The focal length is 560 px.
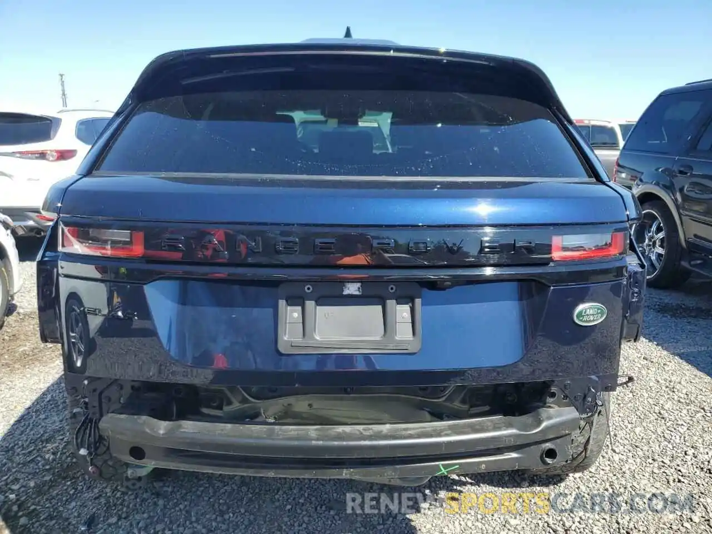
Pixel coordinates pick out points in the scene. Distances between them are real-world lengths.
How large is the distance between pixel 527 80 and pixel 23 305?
202 inches

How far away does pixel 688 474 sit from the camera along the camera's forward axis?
106 inches

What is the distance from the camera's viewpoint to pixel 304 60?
2.24 metres

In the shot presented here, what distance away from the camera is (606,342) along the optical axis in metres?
1.93

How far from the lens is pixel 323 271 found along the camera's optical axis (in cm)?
175

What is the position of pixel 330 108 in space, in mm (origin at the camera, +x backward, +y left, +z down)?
(-2299, 105, -656)

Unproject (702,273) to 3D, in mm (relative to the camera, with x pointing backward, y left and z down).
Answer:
(-5160, -3213, 59)

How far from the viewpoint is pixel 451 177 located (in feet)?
6.60

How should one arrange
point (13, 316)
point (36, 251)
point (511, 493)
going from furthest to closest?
point (36, 251), point (13, 316), point (511, 493)

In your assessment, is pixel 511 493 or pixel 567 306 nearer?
pixel 567 306

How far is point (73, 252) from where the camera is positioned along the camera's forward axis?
1845mm

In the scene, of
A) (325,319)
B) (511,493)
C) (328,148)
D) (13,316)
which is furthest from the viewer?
(13,316)

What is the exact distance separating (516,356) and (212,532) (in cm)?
146

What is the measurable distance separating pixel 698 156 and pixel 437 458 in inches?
182

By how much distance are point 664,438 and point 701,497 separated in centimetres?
51

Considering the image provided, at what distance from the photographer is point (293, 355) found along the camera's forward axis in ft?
5.82

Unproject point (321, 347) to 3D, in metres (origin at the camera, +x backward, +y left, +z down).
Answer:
(-1.77, 0.11, 0.26)

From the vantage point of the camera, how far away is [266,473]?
1826mm

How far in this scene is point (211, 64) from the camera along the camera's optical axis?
2240 millimetres

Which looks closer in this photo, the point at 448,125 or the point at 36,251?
the point at 448,125

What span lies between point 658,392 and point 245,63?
3154mm

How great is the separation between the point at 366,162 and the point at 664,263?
15.3 ft

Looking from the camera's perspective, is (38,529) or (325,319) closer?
(325,319)
